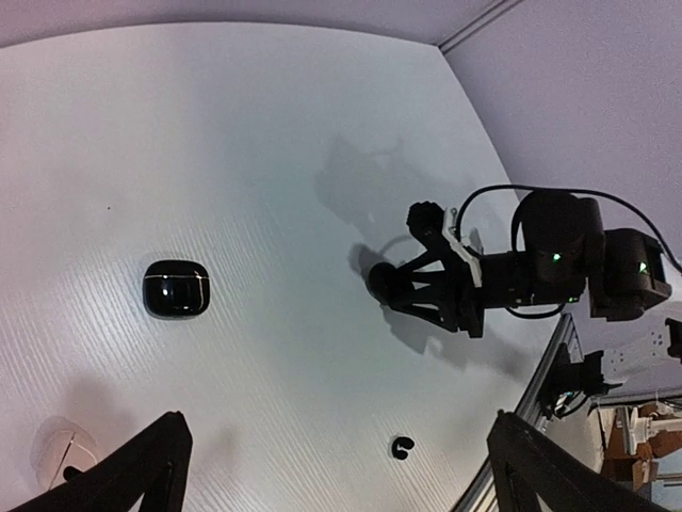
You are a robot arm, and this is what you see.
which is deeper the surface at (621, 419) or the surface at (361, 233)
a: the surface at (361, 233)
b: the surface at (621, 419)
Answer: b
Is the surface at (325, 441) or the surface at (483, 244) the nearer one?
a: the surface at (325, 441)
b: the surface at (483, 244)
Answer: a
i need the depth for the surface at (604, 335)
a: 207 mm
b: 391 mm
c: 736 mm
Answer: c
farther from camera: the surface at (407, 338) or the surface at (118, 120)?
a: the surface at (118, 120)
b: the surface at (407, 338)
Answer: b
